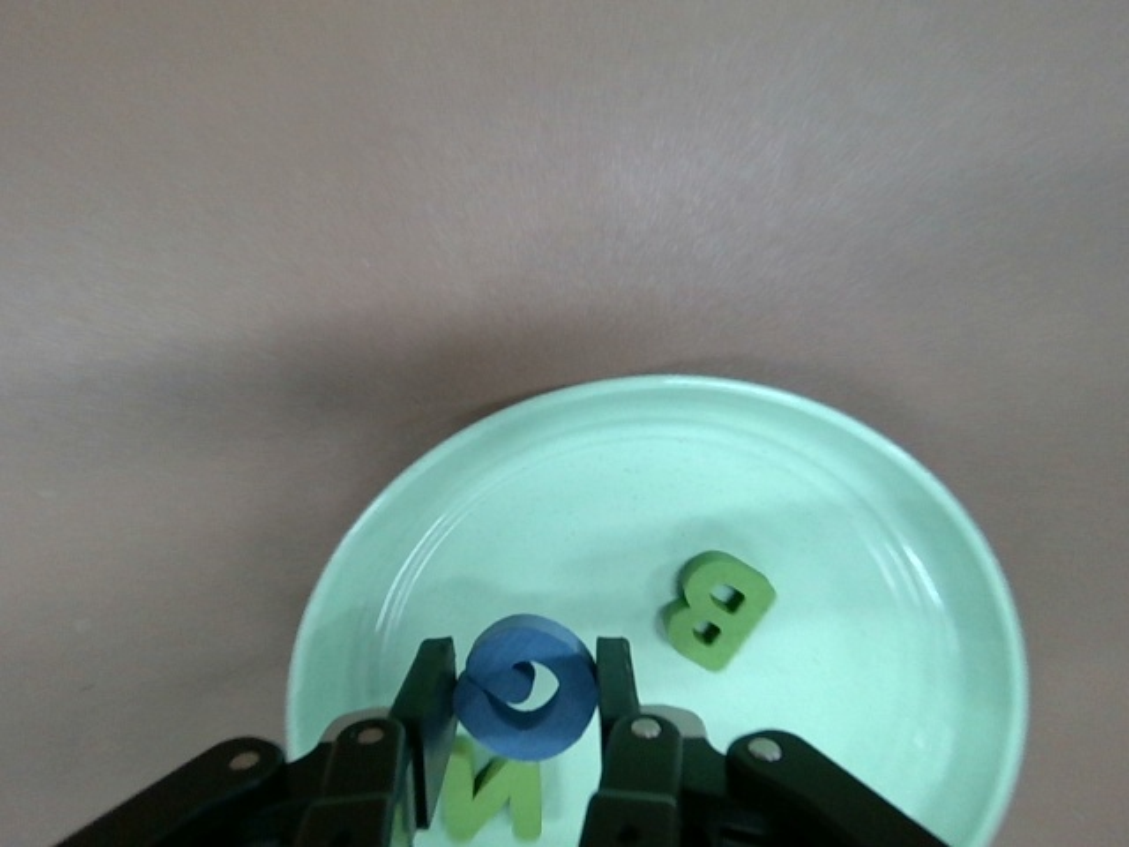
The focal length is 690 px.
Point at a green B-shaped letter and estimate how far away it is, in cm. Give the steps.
Location: (731, 595)
Edges: (679, 650), (744, 564)
Apparent size = sqrt((744 - 679)**2 + (650 - 564)**2) = 108 px
Actual size ~ 3.1 cm
Distance = focal length * actual size / apparent size = 690 * 3.1 / 108 = 19.8 cm
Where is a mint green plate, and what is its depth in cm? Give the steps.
Location: (561, 510)
Edges: (341, 545), (1019, 636)
Apparent size = sqrt((1019 - 341)**2 + (636 - 545)**2) = 684 px
Actual size ~ 18.5 cm
Distance = focal length * actual size / apparent size = 690 * 18.5 / 684 = 18.7 cm
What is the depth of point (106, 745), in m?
0.21
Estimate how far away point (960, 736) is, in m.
0.20
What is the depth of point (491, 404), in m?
0.19
